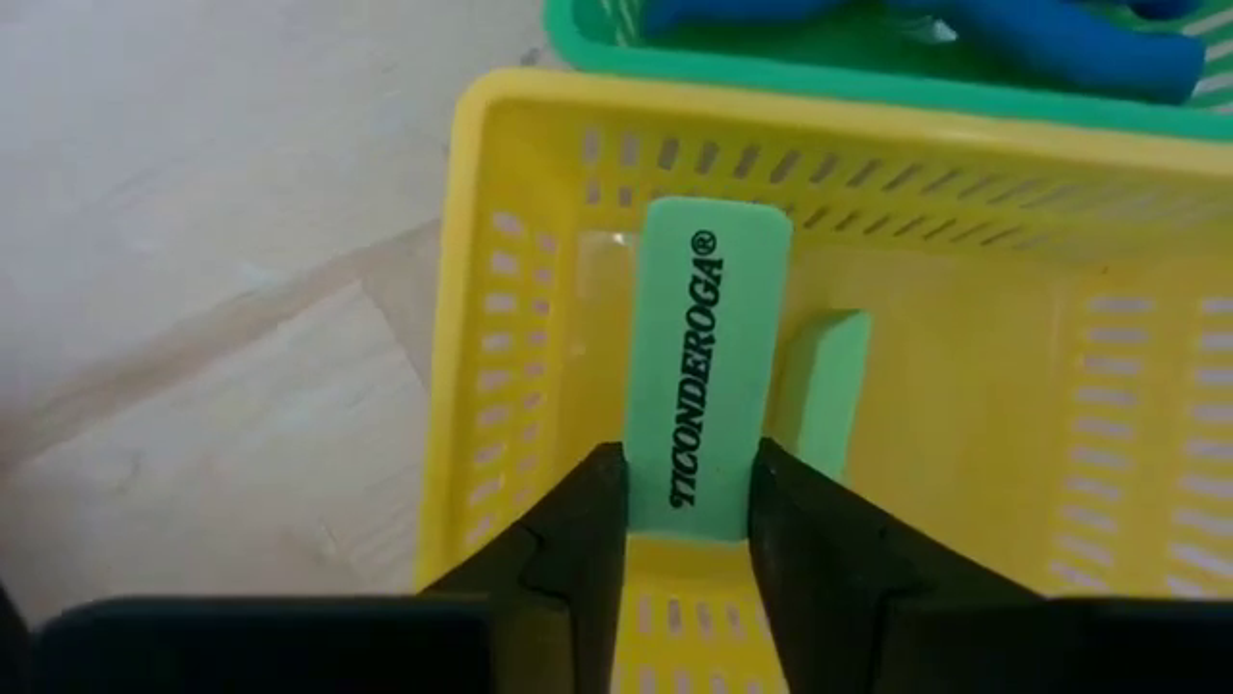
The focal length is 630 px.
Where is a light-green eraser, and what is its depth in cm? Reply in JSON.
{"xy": [713, 249], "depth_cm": 9.0}
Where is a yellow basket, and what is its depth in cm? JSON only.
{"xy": [1025, 241], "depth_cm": 13.9}
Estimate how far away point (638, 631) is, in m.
0.14
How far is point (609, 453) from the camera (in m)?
0.10
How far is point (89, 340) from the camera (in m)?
0.16
